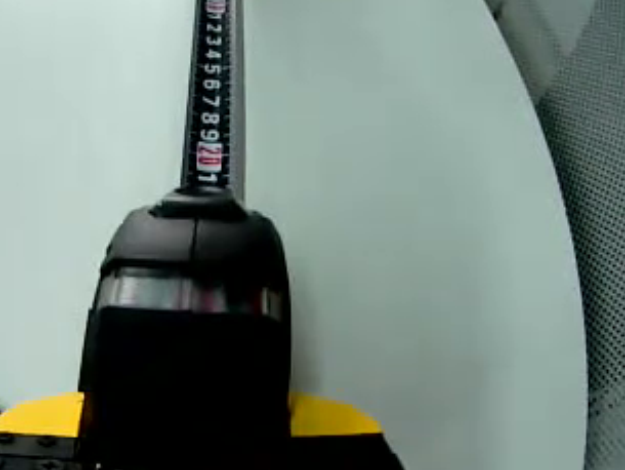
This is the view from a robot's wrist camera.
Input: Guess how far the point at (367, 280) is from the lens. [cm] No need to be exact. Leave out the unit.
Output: 18
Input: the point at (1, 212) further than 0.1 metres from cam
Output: Yes.
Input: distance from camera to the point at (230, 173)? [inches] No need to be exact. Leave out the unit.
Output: 7
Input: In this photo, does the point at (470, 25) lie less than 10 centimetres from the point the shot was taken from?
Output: No.
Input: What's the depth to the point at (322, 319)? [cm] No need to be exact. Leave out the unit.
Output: 17
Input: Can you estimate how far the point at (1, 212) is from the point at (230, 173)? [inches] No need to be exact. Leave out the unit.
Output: 4
